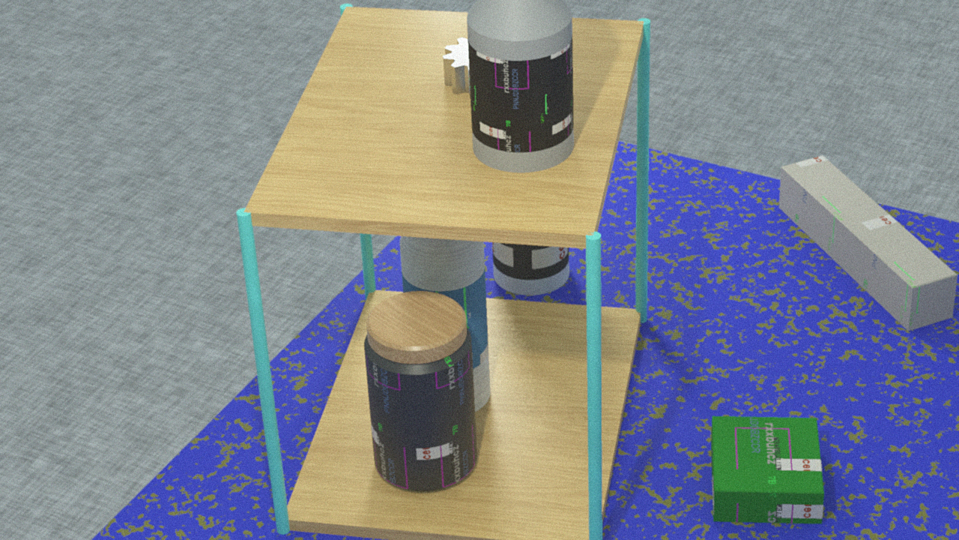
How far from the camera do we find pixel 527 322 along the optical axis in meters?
1.58

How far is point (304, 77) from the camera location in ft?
11.65

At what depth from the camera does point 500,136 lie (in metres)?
1.27

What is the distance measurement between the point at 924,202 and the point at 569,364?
1.74 meters

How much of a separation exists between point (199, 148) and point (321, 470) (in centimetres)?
198.8

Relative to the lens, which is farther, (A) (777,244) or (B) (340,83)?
(A) (777,244)

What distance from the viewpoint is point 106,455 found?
8.897ft

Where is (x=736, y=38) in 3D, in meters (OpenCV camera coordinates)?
(0.462, -0.416, 3.609)

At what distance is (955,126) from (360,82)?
7.008 feet

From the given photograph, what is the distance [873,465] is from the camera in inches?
56.56

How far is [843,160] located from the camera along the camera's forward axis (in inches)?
128.17

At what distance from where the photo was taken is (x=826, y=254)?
1.66 meters

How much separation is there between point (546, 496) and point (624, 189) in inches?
16.52

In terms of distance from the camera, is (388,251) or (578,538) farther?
(388,251)

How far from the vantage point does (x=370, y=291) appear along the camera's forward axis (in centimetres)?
161.9

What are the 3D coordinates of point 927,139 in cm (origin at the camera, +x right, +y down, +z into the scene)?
(73.8, -21.4, 329.9)

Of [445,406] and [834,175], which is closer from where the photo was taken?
[445,406]
